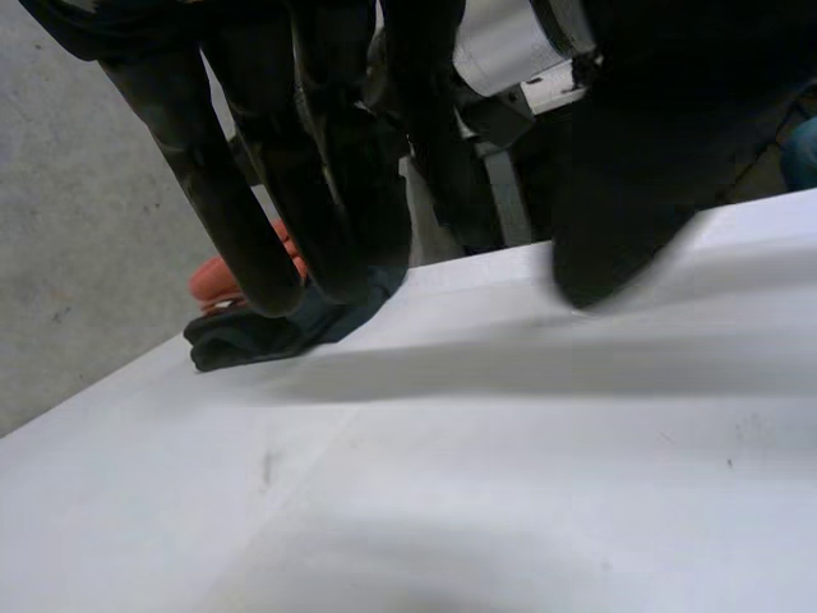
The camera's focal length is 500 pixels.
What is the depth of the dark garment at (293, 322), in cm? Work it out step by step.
Actual span ≈ 23.5 cm
Endpoints: (190, 353), (392, 294)
Span in the image = √((392 - 190)² + (353 - 294)²) = 210 px
Distance from the camera = focal length × actual span / span in the image = 500 × 23.5 / 210 = 56.0 cm
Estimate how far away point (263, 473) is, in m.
0.323
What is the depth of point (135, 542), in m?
0.297
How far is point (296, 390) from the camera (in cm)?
43.4
